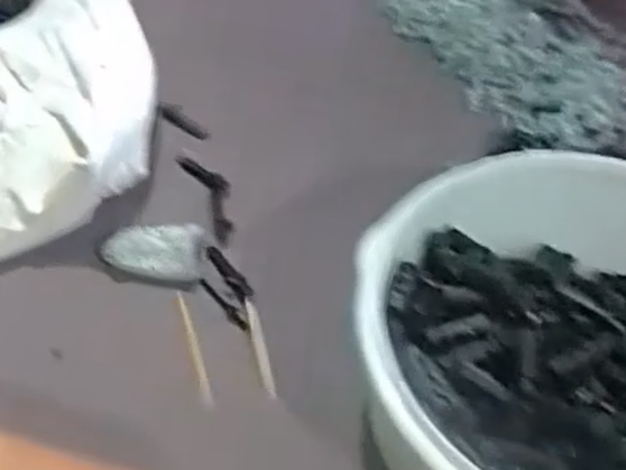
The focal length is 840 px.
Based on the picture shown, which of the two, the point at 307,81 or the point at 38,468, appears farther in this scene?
the point at 307,81

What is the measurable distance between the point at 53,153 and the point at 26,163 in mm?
14

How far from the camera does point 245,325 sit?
38.1 cm

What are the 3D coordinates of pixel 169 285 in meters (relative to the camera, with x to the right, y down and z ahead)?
(-0.068, 0.024, 0.392)

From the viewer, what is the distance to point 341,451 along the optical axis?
1.132 feet

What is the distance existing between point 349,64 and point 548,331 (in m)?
0.233

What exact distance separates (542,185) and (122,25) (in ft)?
0.784

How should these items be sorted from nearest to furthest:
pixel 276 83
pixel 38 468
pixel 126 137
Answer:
pixel 38 468 → pixel 126 137 → pixel 276 83

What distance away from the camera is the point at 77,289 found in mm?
386

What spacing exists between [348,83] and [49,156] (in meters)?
0.194

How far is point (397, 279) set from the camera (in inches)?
12.99

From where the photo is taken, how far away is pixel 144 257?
39.2cm

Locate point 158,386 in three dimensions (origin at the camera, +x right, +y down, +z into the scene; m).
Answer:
(-0.067, 0.065, 0.359)

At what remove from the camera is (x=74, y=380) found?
35.6cm

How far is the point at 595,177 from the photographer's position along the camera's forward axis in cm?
35.7

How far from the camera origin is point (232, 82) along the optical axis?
505mm

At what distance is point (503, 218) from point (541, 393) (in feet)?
0.261

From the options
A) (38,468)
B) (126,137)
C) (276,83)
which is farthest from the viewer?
(276,83)

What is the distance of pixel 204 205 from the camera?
0.427m

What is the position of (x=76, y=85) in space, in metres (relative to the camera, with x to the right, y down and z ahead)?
(-0.118, -0.075, 0.406)

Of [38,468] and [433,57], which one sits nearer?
[38,468]

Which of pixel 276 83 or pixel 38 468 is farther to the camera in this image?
pixel 276 83

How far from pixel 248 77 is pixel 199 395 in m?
0.222
